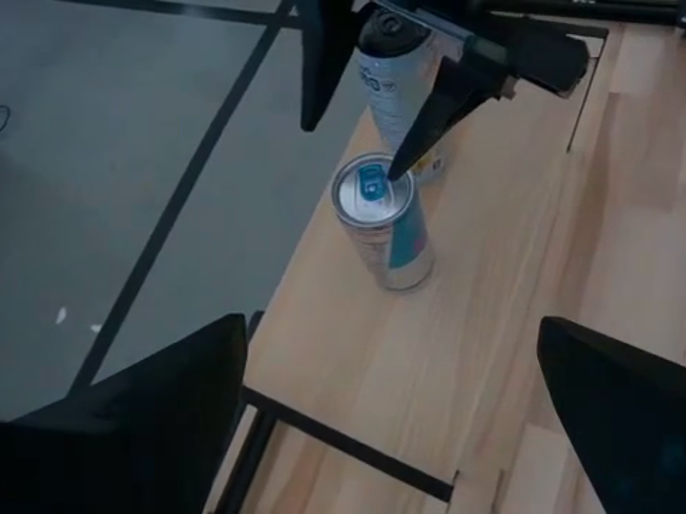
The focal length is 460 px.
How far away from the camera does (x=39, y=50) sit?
2.387 meters

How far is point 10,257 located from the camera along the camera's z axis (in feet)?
6.231

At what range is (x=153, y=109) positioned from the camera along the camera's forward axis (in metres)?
2.020

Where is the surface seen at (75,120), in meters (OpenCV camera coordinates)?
(-1.201, -0.613, 2.123)

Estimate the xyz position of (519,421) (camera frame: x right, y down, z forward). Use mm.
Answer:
(178, 166, 454)

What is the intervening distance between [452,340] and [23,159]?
2359 millimetres

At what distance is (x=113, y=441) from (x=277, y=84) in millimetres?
1980

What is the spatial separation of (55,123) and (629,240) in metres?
2.389

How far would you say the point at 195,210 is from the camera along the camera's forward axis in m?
1.749

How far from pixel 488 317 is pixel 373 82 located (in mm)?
196

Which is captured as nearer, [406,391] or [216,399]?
[216,399]

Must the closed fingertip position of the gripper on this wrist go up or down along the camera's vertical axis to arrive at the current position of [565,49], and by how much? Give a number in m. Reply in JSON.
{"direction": "up", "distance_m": 0.109}

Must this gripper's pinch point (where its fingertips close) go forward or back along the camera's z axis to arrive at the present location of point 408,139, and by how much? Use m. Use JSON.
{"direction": "forward", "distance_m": 0.138}

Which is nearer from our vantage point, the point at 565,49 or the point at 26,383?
the point at 565,49

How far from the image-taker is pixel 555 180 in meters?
0.387

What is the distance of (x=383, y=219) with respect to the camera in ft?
0.887

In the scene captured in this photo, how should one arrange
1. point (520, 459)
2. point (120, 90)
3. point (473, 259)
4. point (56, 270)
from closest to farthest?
point (473, 259) → point (520, 459) → point (56, 270) → point (120, 90)

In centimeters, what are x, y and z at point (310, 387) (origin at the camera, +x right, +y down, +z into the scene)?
(-2.5, 10.5, 37.3)

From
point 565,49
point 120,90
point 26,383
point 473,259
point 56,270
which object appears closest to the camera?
point 565,49

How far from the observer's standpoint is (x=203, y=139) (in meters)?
1.878

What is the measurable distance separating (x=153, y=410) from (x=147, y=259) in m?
1.789

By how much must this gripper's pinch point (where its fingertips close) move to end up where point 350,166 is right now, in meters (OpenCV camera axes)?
(-0.010, -0.076, 0.179)

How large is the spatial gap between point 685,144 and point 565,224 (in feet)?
0.558

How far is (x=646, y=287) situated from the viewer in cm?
46.9

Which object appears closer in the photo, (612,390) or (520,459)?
(612,390)

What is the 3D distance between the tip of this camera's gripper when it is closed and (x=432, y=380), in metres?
0.259

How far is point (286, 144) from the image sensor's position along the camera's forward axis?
1752mm
